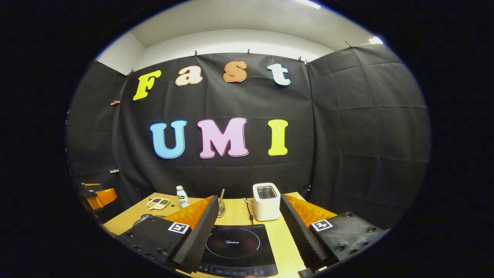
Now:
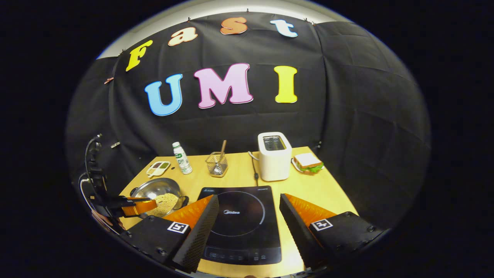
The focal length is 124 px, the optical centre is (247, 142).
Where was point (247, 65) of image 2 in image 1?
[244, 120]
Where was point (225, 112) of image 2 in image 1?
[223, 163]
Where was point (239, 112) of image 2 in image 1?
[236, 164]
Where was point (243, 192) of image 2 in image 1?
[240, 228]
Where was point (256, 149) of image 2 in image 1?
[251, 196]
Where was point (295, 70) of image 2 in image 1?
[286, 123]
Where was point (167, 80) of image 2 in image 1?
[172, 124]
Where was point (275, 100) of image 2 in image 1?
[268, 153]
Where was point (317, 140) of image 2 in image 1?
[307, 184]
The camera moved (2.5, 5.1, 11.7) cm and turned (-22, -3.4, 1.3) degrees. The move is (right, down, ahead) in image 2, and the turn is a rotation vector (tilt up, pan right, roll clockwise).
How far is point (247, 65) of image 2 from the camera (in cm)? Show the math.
Match in image 1: (244, 120)
Lens distortion: too large to triangulate
Depth by eye ~ 66.1 cm
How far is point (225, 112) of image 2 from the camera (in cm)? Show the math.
Match in image 1: (223, 163)
Lens distortion: too large to triangulate
Depth by eye ~ 79.9 cm
